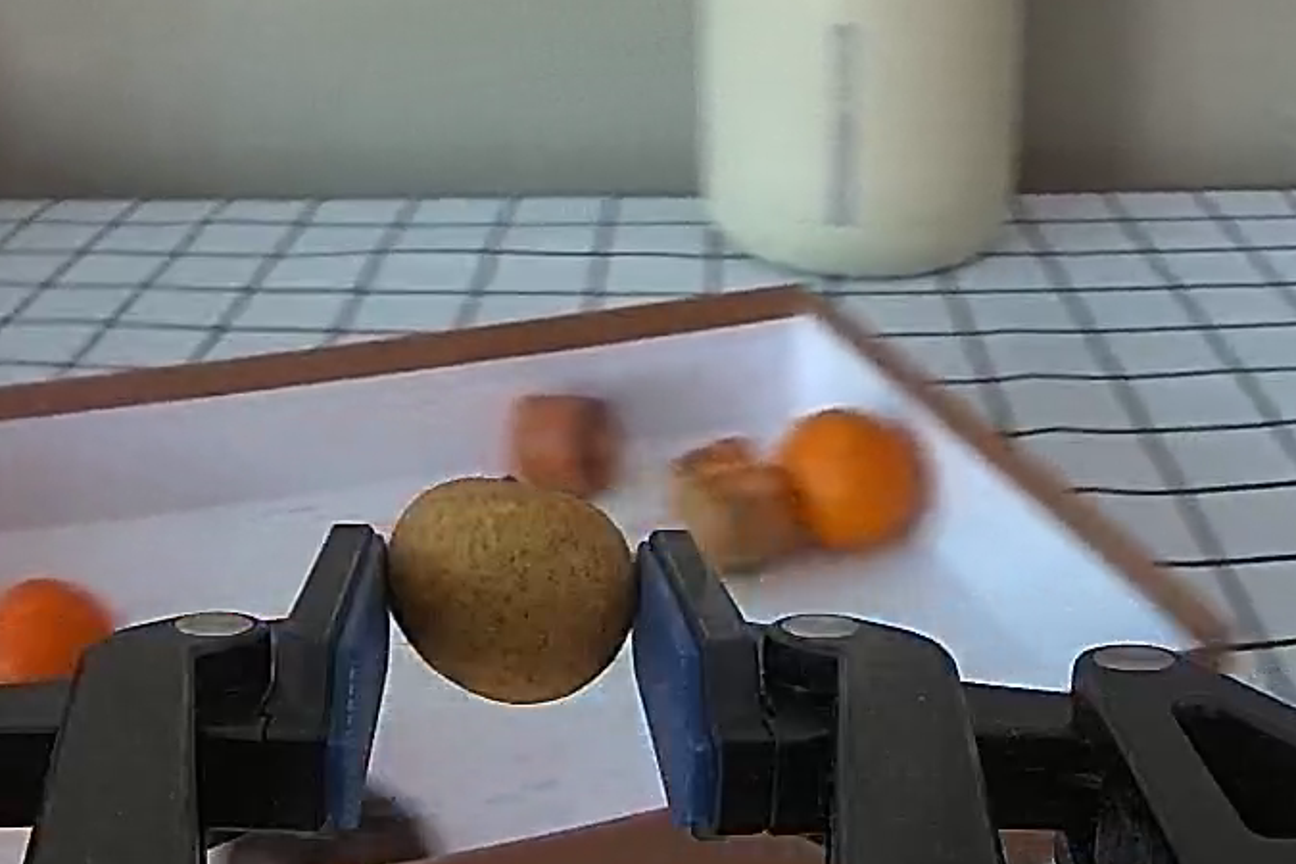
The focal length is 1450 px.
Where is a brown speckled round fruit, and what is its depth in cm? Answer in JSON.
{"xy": [509, 586], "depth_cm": 13.9}
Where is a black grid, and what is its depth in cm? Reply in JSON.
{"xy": [1170, 344], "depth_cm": 48.6}
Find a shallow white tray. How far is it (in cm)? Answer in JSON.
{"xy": [179, 490], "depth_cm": 40.3}
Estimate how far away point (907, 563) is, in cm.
36.3
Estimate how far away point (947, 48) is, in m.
0.53
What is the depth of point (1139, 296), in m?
0.53
